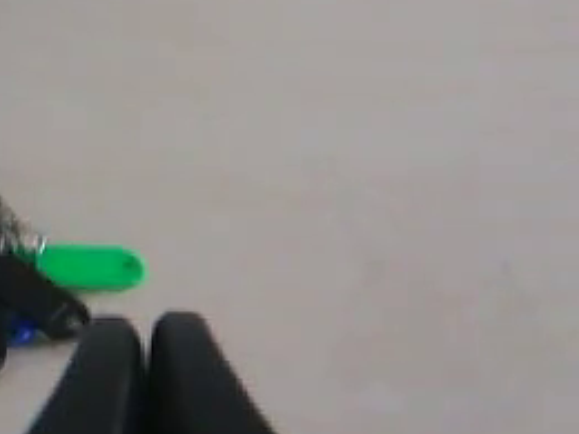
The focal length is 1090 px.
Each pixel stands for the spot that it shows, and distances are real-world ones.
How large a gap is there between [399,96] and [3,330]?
0.27m

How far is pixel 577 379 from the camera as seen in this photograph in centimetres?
42.5

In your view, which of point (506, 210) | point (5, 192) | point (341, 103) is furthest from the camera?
point (341, 103)

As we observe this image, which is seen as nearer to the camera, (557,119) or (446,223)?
(446,223)

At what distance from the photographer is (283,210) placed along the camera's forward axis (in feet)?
1.57

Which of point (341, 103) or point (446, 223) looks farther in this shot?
point (341, 103)

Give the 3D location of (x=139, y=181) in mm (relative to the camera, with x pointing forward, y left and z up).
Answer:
(478, 66, 15)

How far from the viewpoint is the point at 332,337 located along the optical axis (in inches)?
16.57

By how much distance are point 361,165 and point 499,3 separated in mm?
217

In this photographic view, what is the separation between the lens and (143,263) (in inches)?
17.17

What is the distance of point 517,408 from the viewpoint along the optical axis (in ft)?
1.34

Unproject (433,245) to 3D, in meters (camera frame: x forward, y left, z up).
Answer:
(0.475, -0.059, -0.011)

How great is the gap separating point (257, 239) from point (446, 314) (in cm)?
8.0

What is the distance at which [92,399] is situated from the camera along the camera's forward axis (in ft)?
0.32

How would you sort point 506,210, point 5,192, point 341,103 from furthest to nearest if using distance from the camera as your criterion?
point 341,103, point 506,210, point 5,192

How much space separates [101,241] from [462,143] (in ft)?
0.63

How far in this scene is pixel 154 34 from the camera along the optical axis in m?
0.59

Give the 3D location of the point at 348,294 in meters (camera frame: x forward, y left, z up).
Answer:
(0.440, -0.022, -0.030)

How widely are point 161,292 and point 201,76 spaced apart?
0.17 metres

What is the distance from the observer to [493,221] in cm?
49.6

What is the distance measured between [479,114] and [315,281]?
6.63 inches

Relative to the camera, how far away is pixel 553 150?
0.55 metres
